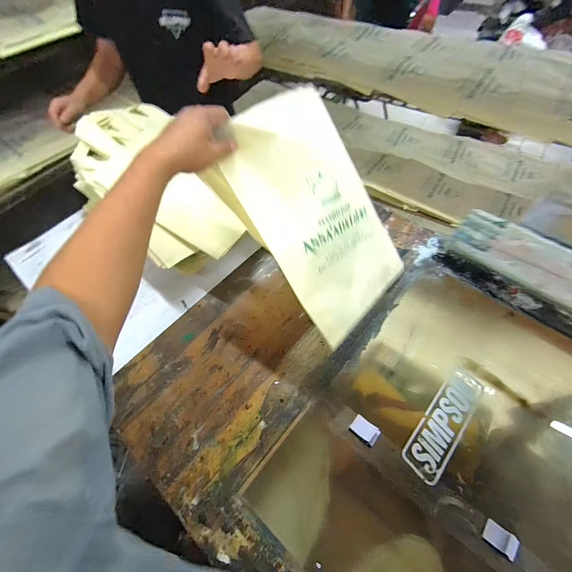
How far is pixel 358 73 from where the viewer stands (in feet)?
3.53

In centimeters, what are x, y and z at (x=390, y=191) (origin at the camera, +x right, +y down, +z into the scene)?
(45.5, -41.4, 124.4)

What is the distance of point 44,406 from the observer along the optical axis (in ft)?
0.69

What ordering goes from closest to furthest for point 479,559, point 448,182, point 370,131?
point 479,559, point 448,182, point 370,131

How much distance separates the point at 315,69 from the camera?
3.599 ft

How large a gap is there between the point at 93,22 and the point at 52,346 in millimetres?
1071

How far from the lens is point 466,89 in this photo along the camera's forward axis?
2.999 ft

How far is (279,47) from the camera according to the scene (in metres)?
1.10

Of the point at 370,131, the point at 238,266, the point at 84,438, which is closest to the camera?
the point at 84,438

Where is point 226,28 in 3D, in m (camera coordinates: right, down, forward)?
(-0.165, -0.715, 0.789)

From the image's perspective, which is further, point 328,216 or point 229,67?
point 229,67

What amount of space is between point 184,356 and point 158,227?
25.9 centimetres

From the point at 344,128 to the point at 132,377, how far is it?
1.52m

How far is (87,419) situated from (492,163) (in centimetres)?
167.9

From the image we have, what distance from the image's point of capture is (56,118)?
2.672ft

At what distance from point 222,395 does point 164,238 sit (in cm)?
32.4

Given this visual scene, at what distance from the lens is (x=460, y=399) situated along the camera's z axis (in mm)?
484

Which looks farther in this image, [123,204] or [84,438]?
[123,204]

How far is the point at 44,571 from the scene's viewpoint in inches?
6.34

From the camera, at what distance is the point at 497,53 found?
1082mm

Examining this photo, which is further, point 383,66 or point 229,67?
point 383,66

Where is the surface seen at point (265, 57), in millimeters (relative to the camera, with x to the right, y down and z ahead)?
(-79, -864, 1075)

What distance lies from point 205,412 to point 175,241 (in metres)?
0.33
